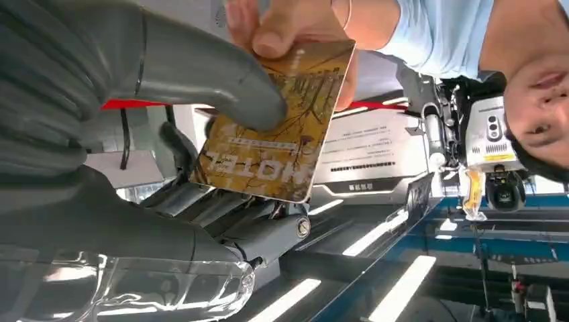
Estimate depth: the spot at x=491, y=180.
Looks like 58.7 inches.
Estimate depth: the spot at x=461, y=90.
Looks like 60.8 inches.
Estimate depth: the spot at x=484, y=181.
Looks like 59.4 inches.
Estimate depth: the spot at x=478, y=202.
Looks like 59.9 inches.
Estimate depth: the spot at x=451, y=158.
Looks like 63.6 inches.
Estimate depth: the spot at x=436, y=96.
Looks like 62.9 inches.
